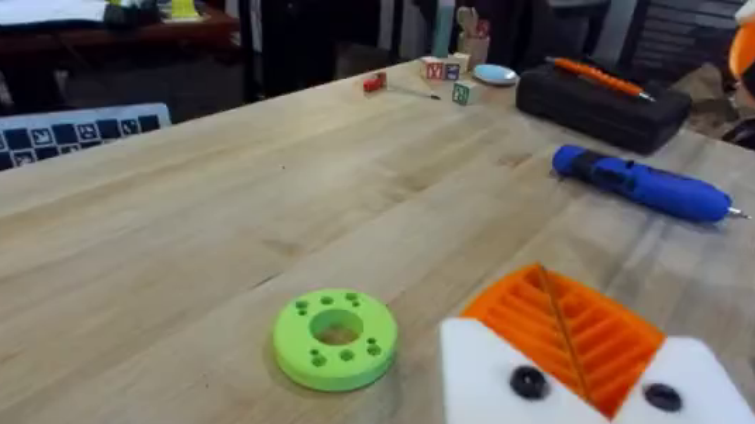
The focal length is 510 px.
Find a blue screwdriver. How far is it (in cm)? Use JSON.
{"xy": [643, 183], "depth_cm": 60.1}
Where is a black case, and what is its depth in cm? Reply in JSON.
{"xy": [604, 104], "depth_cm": 74.7}
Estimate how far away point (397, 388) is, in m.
0.36
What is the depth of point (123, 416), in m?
0.32
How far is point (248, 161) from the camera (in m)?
0.60
